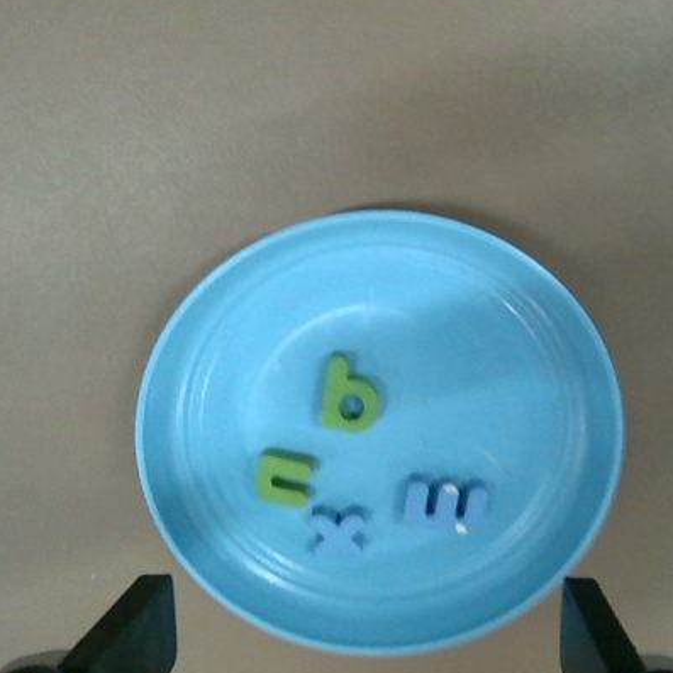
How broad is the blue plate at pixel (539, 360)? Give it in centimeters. 19.7 centimeters
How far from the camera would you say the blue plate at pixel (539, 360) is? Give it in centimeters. 28.1 centimeters
